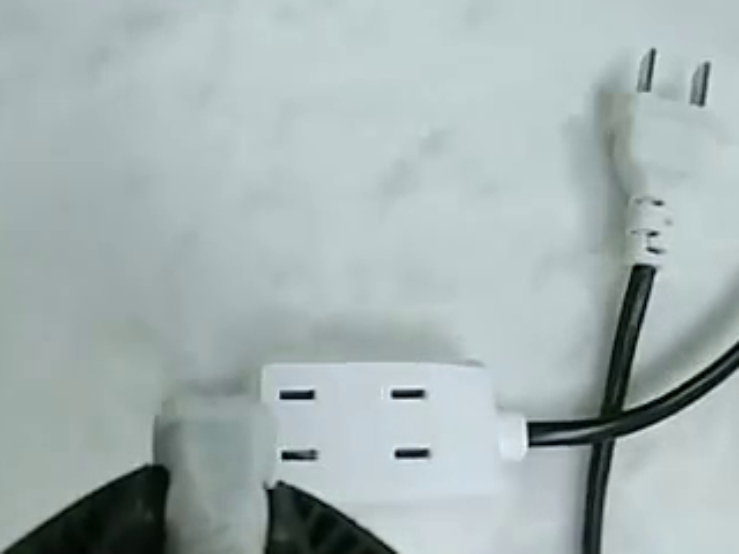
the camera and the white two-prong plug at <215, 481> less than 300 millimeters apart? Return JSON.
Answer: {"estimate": true}
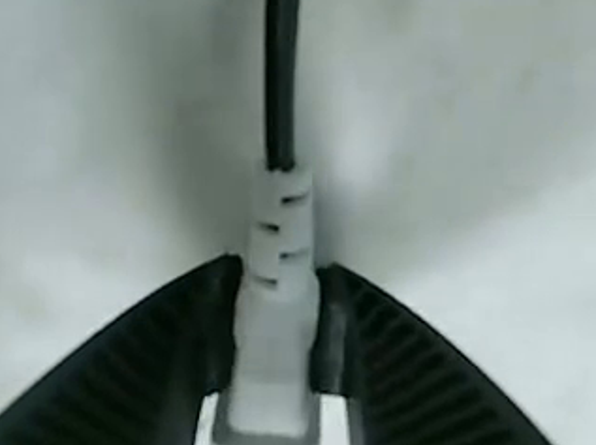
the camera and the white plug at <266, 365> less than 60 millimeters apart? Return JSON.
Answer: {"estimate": false}
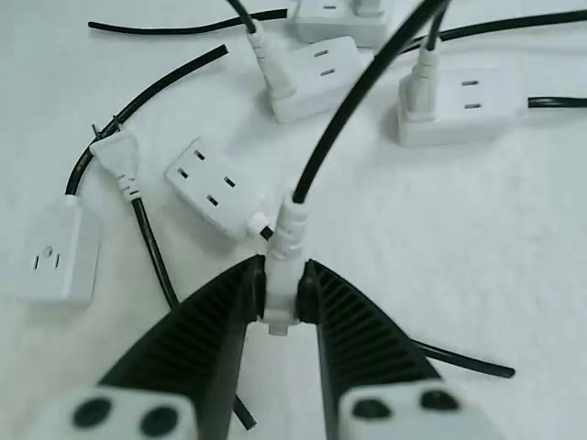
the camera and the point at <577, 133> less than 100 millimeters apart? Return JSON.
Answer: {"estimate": false}
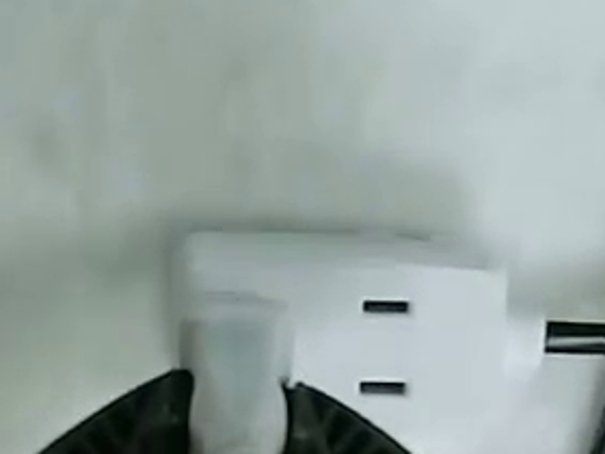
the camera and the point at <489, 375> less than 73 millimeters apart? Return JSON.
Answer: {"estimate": false}
